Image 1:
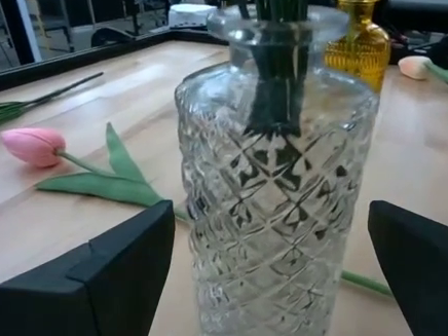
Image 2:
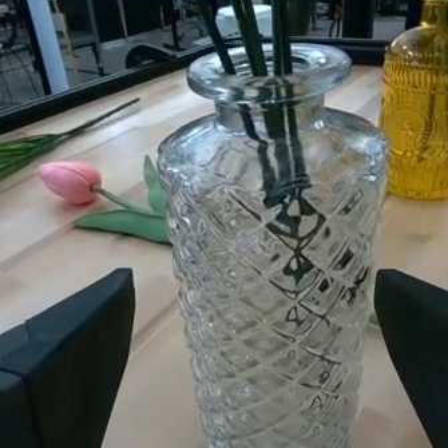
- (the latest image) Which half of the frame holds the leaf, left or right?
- Left
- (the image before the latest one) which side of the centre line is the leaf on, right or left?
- Left
